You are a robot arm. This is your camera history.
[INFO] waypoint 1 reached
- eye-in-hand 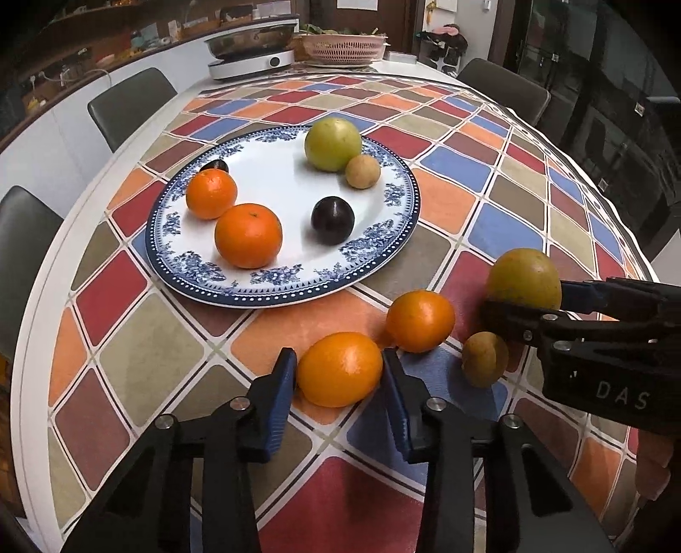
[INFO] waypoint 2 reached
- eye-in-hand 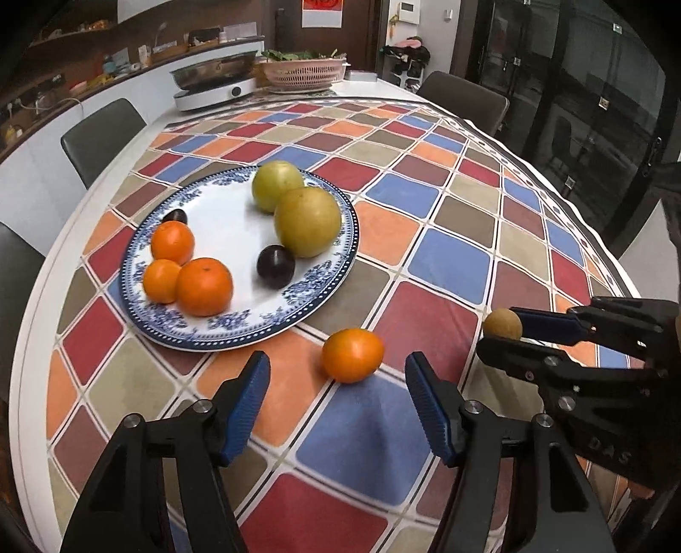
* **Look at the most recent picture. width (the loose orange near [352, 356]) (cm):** 3.4
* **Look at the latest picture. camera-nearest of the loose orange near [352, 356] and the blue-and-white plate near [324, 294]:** loose orange
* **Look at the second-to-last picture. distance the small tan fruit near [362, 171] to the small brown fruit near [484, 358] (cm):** 15.4
